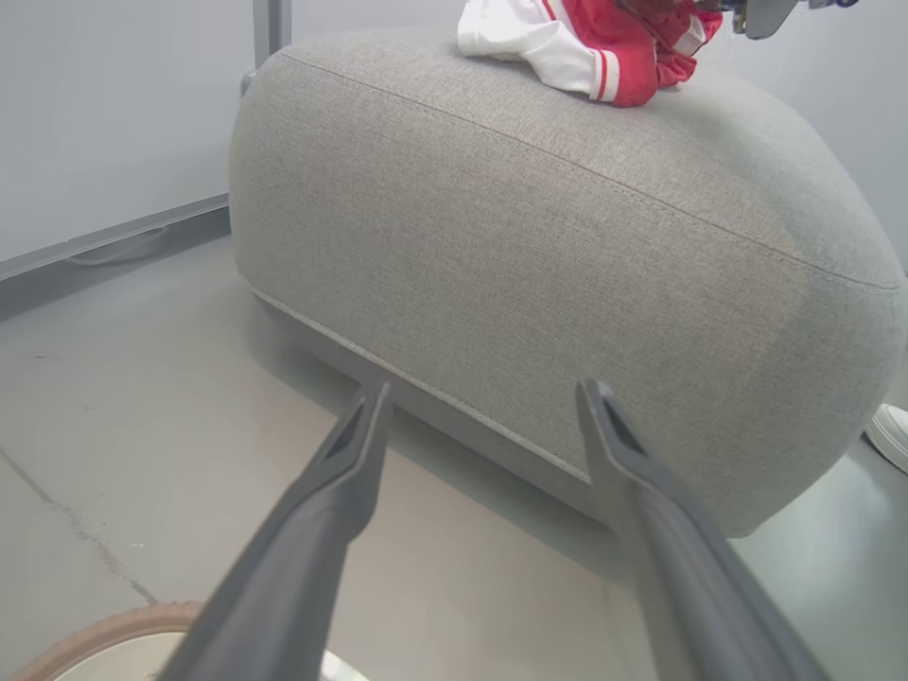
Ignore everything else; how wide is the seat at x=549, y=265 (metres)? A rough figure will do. 0.31 m.
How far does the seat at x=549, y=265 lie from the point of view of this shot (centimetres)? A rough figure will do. 30 cm.
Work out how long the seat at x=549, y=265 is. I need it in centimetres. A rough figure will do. 52 cm.
